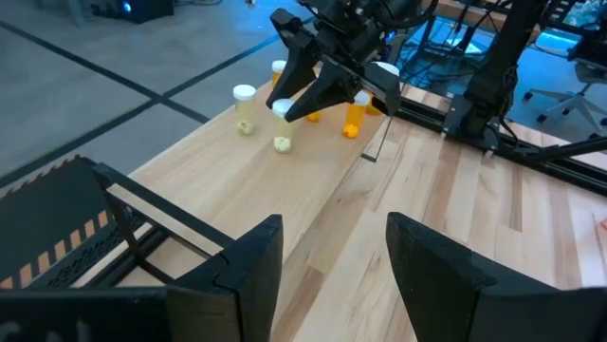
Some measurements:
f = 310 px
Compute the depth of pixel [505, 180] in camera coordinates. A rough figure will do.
2 ft
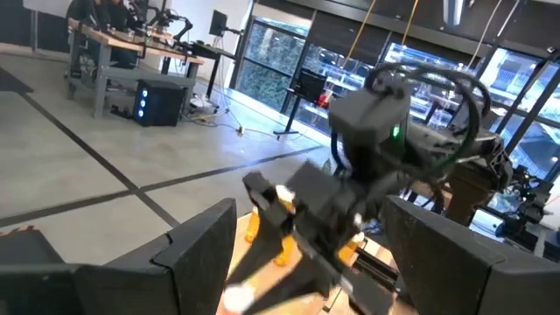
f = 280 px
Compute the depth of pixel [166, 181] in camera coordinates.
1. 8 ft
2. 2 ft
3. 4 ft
1
